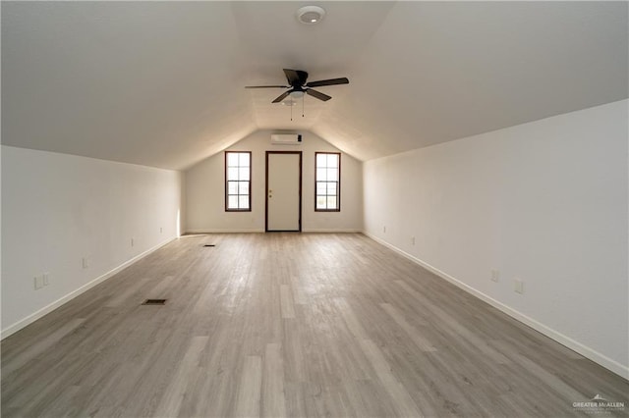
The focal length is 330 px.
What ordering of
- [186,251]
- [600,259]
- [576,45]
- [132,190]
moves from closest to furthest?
[576,45], [600,259], [132,190], [186,251]

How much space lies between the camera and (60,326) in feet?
9.61

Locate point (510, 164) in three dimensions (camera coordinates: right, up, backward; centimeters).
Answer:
(195, 45, -332)

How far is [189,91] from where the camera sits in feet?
12.2

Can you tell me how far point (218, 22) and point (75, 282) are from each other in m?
3.13

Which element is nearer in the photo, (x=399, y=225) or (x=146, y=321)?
(x=146, y=321)

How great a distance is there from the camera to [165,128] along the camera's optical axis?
4.39 meters

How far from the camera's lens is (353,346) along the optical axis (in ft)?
8.71

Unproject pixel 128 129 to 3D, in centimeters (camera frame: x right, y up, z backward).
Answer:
(-209, 90, -373)

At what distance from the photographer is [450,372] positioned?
229 cm

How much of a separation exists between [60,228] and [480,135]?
4.63m

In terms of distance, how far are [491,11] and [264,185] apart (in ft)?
23.1

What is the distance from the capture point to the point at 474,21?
2332 millimetres

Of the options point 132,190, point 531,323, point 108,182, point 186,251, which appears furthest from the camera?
point 186,251

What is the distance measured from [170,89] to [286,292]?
101 inches

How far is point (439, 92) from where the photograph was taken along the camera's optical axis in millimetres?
3404

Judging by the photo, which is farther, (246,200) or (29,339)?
(246,200)

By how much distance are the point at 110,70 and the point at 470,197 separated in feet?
12.6

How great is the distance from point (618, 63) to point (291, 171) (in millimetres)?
7232

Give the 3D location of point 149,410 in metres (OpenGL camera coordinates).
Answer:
(-0.93, -1.14, -1.88)

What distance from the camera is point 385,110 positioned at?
15.2 ft

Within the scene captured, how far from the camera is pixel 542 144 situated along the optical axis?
2930 millimetres

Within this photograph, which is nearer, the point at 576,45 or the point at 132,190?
the point at 576,45
